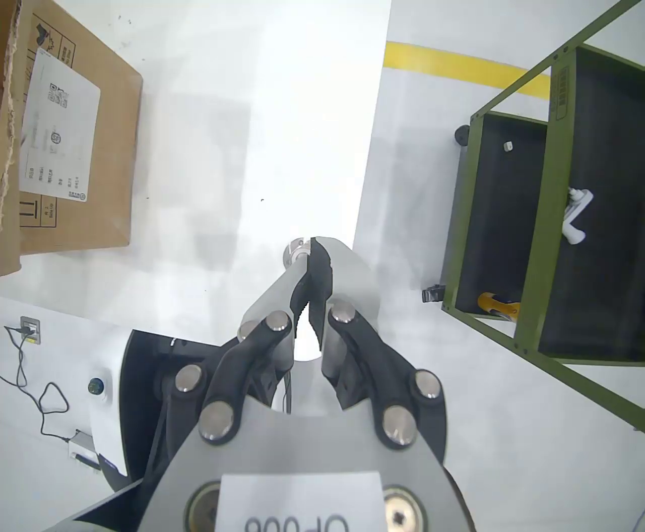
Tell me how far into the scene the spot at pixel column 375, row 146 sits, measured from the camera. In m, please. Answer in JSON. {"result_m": 0.889}
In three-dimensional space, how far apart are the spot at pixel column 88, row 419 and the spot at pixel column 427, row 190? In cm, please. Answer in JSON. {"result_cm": 179.6}
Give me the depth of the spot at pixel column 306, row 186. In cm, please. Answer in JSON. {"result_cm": 31.5}
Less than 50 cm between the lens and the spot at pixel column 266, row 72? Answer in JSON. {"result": true}
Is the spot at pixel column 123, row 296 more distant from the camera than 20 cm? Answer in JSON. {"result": true}
